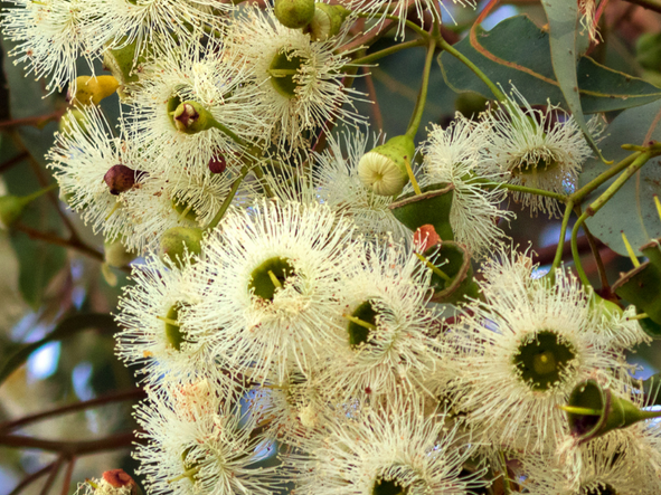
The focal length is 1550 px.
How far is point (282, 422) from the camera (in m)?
0.294
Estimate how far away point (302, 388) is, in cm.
28.9
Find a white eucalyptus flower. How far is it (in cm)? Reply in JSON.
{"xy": [206, 467], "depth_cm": 30.2}
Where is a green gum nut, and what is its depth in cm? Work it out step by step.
Pixel: (600, 411)
Edges: (564, 409), (655, 415)
Size in the image = √((655 - 564)² + (415 - 409)²) = 91 px
Real size ≈ 1.5 cm
Depth = focal length × real size / size in the image = 1550 × 1.5 / 91 = 25.5 cm
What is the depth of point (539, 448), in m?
0.276
